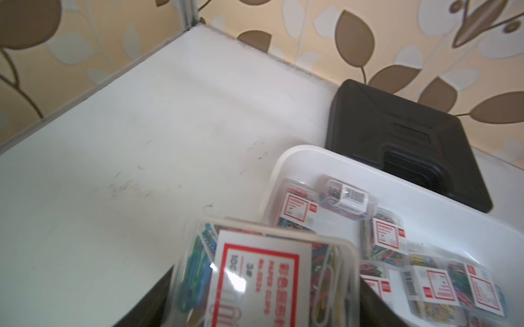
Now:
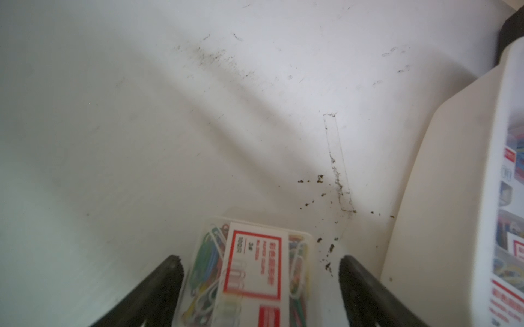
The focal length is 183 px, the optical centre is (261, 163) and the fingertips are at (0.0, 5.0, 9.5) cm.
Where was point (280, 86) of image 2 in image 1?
[171, 195]
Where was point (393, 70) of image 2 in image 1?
[254, 159]
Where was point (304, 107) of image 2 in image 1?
[188, 206]
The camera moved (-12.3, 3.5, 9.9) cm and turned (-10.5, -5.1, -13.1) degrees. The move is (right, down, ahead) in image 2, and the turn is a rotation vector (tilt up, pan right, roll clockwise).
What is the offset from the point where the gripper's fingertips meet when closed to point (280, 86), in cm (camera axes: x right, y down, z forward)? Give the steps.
Same point in image 1: (171, 195)
Lens distortion: small
Without the rotation = (171, 195) rotated by (10.5, 5.1, 13.1) degrees = (190, 142)
Disparity in x = 190 − 280 = -90 px
Pixels from centre = 190 − 261 = -71 px
Depth = (focal length × move right − pixels from centre × move ahead) / disparity = (183 × (-12.3) − (-71) × 9.9) / (-90) = (-2250.9 − (-702.9)) / (-90) = -1548 / (-90) = 17.2 cm
Right of the camera ≈ 1.8 cm
Down from the camera ≈ -6.8 cm
From the fingertips = (right, down, depth) − fingertips = (1.8, -6.8, 17.2) − (0.0, 5.0, 9.5) = (1.8, -11.8, 7.7) cm
If I closed now, would that point be between the fingertips? no
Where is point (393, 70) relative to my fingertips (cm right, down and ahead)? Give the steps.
Same point in image 1: (254, 159)
Lens distortion: small
Without the rotation = (254, 159) rotated by (10.5, 5.1, 13.1) degrees = (275, 126)
Disparity in x = 275 − 393 = -118 px
Pixels from centre = 275 − 261 = 14 px
Depth = (focal length × move right − pixels from centre × move ahead) / disparity = (183 × (-12.3) − 14 × 9.9) / (-118) = (-2250.9 − 138.6) / (-118) = -2389.5 / (-118) = 20.2 cm
Right of the camera ≈ 14.5 cm
Down from the camera ≈ -9.7 cm
From the fingertips = (right, down, depth) − fingertips = (14.5, -9.7, 20.2) − (0.0, 5.0, 9.5) = (14.5, -14.7, 10.7) cm
If I closed now, would that point be between the fingertips? no
